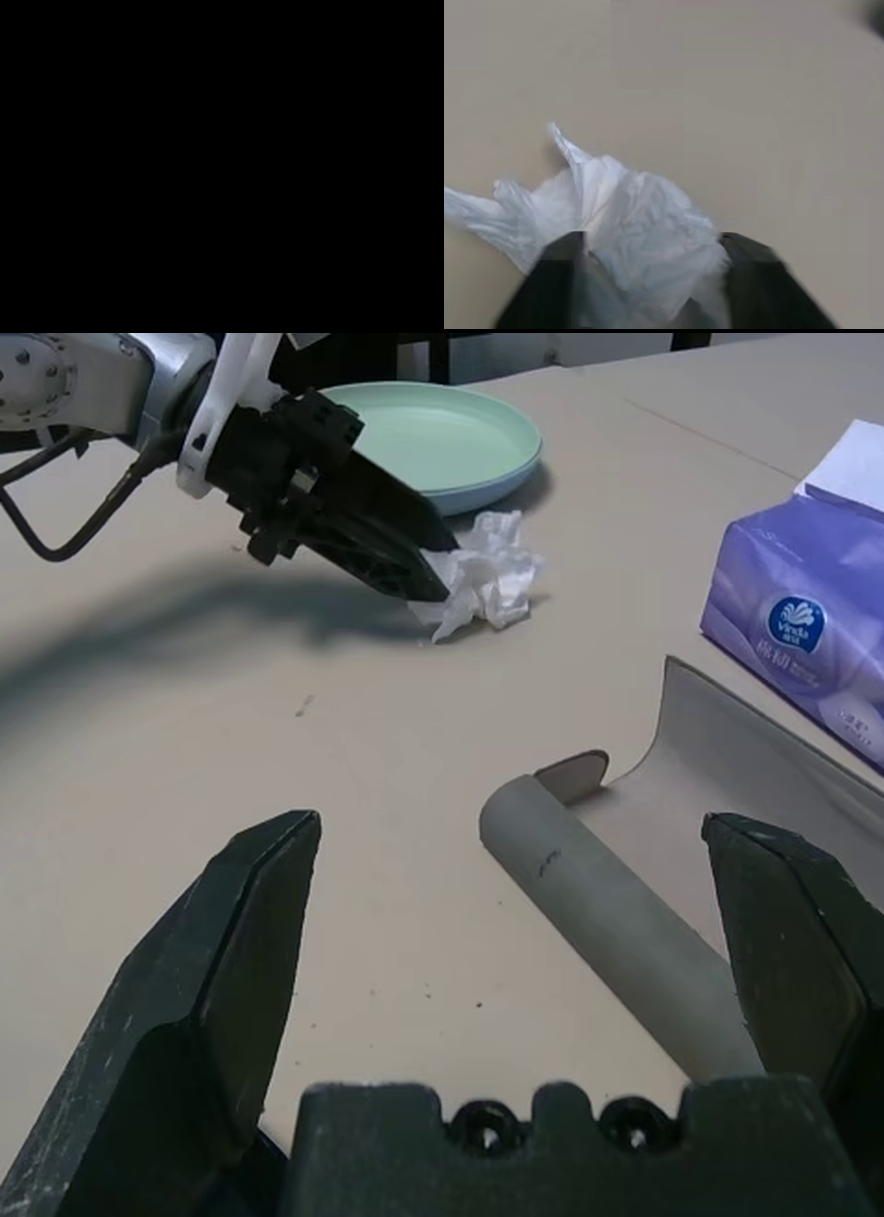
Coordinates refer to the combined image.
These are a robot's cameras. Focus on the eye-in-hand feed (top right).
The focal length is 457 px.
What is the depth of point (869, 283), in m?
0.132
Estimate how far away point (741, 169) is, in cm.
15.2
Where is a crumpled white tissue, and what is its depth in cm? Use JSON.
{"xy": [616, 225], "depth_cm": 12.6}
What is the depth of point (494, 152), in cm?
16.3
